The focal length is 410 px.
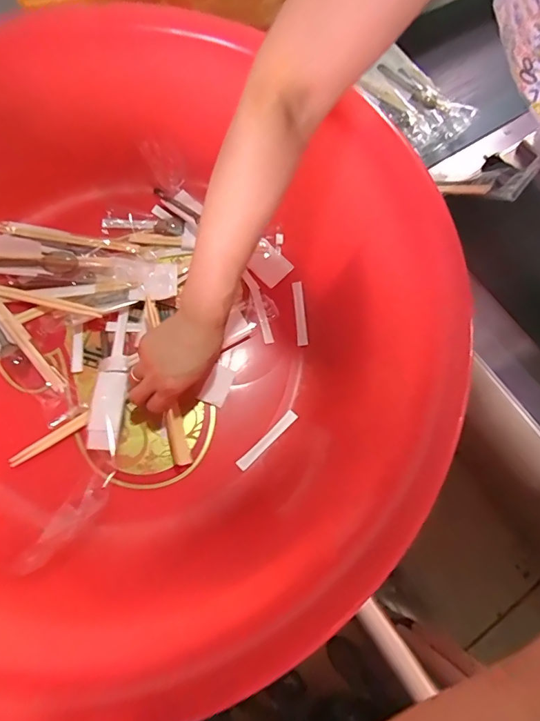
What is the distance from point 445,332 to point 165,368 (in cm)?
25.8

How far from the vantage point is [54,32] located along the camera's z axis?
0.371m

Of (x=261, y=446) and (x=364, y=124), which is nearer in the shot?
(x=364, y=124)

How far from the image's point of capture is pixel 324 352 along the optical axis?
51.0 cm

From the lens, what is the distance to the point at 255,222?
365 millimetres

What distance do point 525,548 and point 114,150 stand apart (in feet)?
2.364

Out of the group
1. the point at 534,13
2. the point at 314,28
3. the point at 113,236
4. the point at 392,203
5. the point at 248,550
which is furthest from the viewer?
the point at 113,236

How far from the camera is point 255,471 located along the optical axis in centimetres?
48.1

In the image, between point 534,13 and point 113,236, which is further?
point 113,236

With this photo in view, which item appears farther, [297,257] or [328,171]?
[297,257]

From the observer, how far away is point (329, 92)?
11.94 inches

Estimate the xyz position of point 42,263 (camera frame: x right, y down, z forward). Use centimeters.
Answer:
(-29.7, -12.6, 49.4)

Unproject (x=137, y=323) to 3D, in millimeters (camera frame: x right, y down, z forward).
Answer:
(-171, -49, 509)

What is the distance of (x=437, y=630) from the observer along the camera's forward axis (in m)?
0.535

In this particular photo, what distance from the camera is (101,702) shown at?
0.253 m

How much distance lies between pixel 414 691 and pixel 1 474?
0.464 m

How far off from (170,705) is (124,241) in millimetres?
485

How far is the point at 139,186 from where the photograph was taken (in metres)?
0.559

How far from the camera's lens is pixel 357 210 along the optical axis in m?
0.447

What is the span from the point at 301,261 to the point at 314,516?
0.320 metres

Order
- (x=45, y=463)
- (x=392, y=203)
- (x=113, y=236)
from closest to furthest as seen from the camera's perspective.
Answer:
(x=392, y=203)
(x=45, y=463)
(x=113, y=236)

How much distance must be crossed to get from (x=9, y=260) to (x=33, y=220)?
0.231ft

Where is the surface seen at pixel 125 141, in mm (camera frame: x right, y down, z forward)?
(-193, -293, 502)
